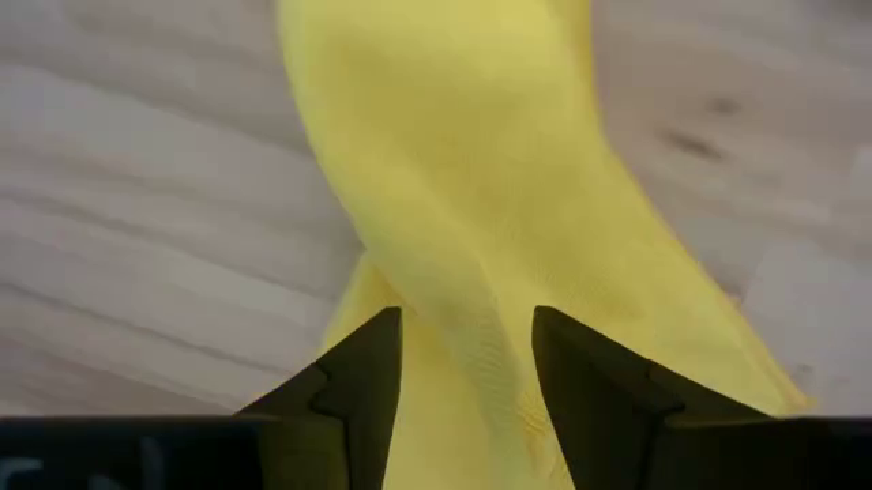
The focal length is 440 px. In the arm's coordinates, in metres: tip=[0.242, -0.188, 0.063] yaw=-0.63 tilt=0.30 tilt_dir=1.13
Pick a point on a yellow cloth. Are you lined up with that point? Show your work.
Yellow cloth: pixel (457, 272)
Spot straight below the gripper: (474, 288)
Error right in the picture ≈ -0.006 m
Error up in the picture ≈ 0.005 m
Picture right, in the arm's axes = (cos(yaw), sin(yaw)) = (cos(-0.63), sin(-0.63)) = (0.808, -0.589)
Picture up, in the arm's axes = (-sin(yaw), cos(yaw)) = (0.589, 0.808)
Move = error right × picture right + error up × picture up = -0.006 × (0.808, -0.589) + 0.005 × (0.589, 0.808) = (-0.002, 0.008) m
New position = tip + move = (0.242, -0.188) + (-0.002, 0.008) = (0.240, -0.180) m
Length of the move = √((-0.002)² + 0.008²) = 0.008 m
Lined up (within 0.02 m)? 0.008 < 0.02, so yes
